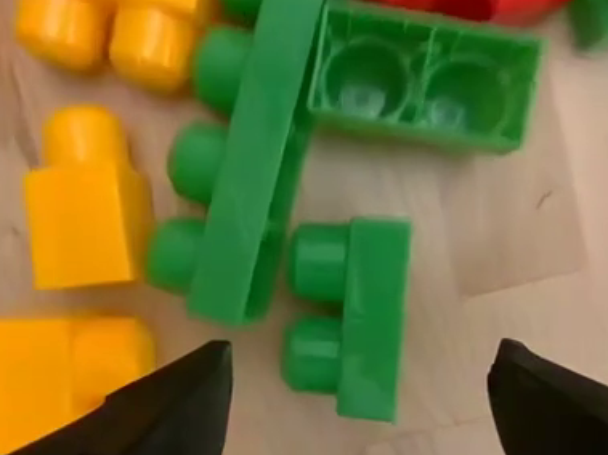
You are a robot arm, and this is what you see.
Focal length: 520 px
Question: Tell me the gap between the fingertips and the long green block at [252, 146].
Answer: About 7.6 centimeters.

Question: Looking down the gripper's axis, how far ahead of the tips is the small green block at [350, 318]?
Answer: About 4.9 centimeters.

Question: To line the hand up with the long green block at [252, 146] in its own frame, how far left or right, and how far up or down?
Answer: Left by 2.9 centimeters and up by 3.6 centimeters.

